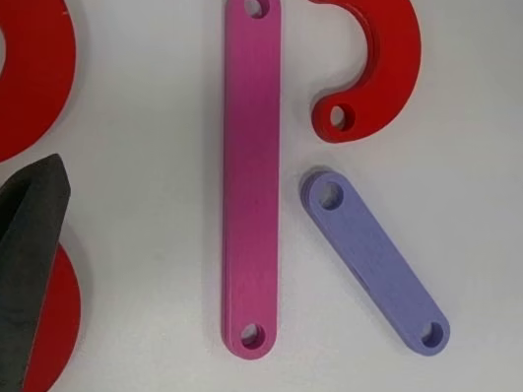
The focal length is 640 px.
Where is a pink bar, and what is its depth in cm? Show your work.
Pixel: (251, 31)
Edge pixels: (224, 169), (278, 170)
Apparent size = sqrt((278 - 224)**2 + (170 - 169)**2) = 54 px
Actual size ~ 1.9 cm
Distance from the camera = focal length * actual size / apparent size = 640 * 1.9 / 54 = 22.5 cm
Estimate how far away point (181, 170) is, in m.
0.216
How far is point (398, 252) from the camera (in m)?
0.240
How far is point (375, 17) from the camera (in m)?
0.231
